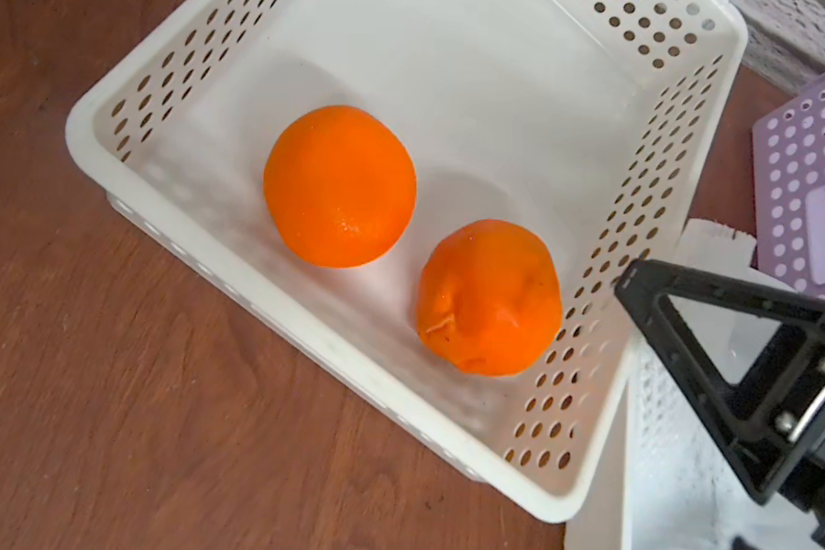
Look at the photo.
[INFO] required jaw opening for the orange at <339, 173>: 0.07m
